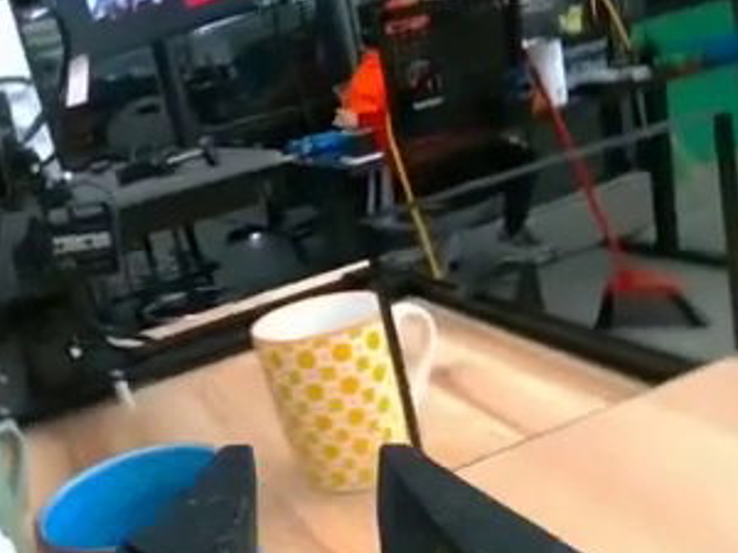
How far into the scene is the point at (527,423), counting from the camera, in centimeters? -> 53.1 cm
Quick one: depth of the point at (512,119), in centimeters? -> 282.1 cm
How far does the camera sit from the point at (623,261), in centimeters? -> 332.1 cm
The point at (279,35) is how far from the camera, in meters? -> 3.572 m
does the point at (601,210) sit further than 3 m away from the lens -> yes
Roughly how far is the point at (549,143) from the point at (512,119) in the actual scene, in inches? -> 6.8 in
